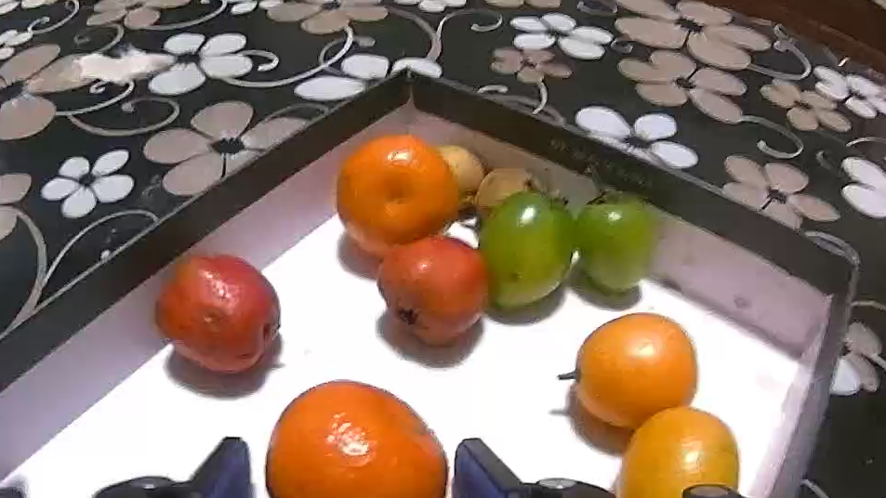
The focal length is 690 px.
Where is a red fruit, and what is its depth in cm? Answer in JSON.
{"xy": [218, 313], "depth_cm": 18.3}
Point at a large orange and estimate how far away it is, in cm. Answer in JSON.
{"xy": [357, 468], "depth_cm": 13.8}
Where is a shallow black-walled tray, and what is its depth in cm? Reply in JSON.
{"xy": [107, 429], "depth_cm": 18.9}
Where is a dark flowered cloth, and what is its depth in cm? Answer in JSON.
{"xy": [79, 85], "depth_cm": 34.2}
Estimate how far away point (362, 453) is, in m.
0.139
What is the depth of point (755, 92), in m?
0.316
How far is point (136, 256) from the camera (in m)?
0.188
